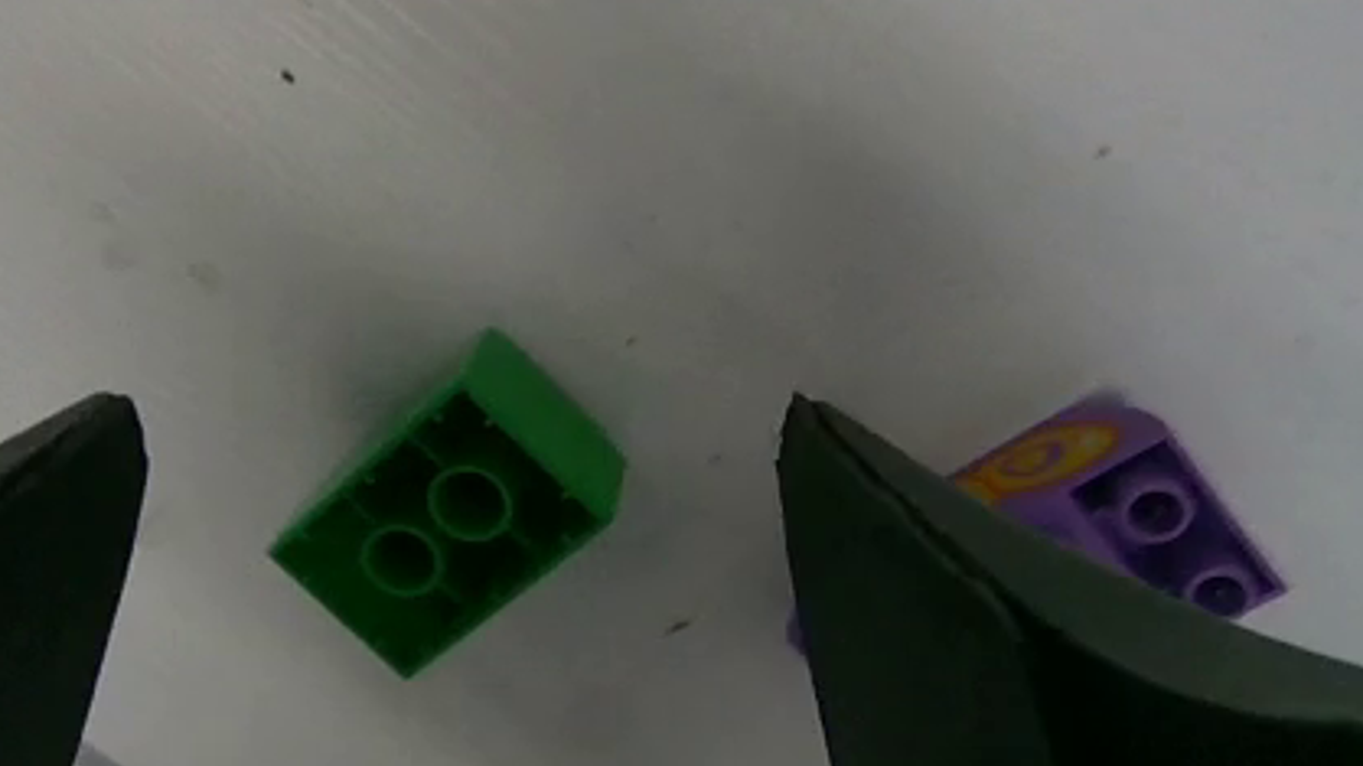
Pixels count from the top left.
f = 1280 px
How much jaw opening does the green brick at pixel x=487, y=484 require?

Roughly 0.033 m

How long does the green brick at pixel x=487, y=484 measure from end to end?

Roughly 0.051 m

